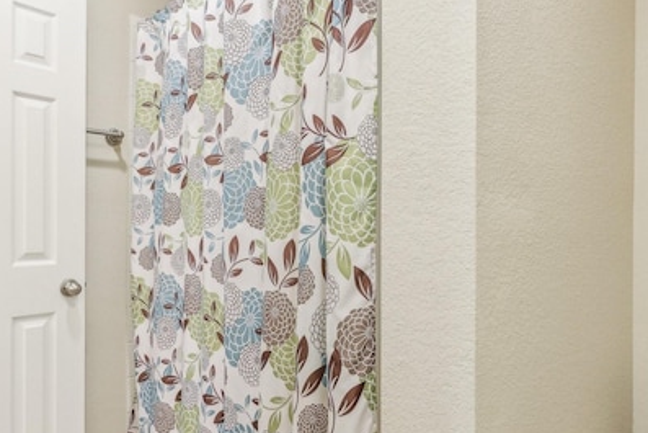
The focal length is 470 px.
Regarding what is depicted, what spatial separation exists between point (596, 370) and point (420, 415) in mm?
497

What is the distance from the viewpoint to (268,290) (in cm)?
120

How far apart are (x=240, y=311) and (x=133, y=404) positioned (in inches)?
40.1

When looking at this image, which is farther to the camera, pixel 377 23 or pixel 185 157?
pixel 185 157

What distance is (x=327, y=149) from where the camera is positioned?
41.0 inches

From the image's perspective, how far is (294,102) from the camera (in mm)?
1192

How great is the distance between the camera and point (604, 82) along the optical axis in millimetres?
1029

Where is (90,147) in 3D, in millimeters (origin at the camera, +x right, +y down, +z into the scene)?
(-946, -273, 1927)

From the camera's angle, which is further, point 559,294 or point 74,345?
point 74,345

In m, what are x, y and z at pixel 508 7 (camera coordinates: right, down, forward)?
(0.28, -0.32, 0.74)

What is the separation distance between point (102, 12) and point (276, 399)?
173 centimetres

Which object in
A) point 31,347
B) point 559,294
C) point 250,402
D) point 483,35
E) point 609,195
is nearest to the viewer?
point 483,35

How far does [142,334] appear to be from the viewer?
1887 mm

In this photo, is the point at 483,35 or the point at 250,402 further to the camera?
the point at 250,402

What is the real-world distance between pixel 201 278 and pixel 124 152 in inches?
32.0

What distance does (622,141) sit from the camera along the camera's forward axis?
1.10 meters

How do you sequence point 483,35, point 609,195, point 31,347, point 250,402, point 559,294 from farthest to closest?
point 31,347
point 250,402
point 609,195
point 559,294
point 483,35

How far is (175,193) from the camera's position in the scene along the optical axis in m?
1.71

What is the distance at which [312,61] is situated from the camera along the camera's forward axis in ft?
3.66

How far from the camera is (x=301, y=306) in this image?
1.09 m

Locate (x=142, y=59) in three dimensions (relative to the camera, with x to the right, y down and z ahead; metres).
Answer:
(-0.74, -0.64, 1.96)

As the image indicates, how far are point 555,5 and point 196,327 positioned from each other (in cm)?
132

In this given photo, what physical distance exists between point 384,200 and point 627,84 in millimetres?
729
